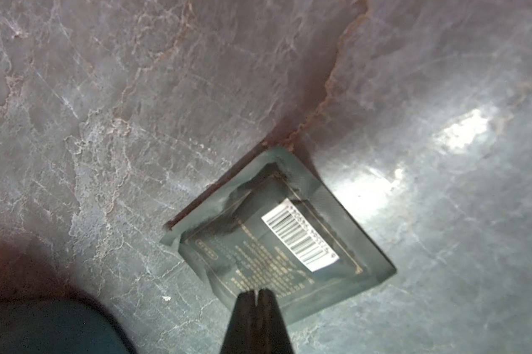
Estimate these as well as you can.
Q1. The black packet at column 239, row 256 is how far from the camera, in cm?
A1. The camera sees the black packet at column 239, row 256 at a depth of 14.7 cm.

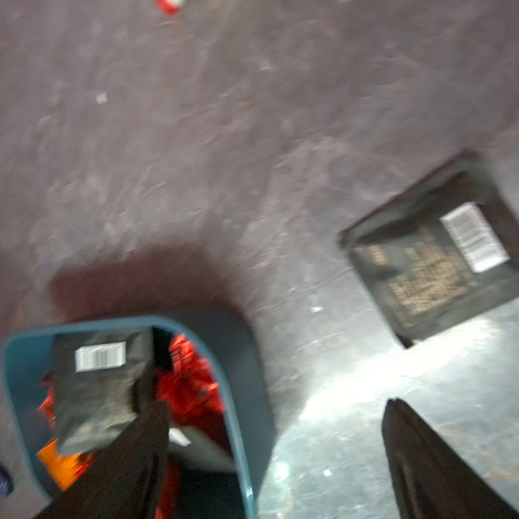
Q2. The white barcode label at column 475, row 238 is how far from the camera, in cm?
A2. The camera sees the white barcode label at column 475, row 238 at a depth of 16.8 cm.

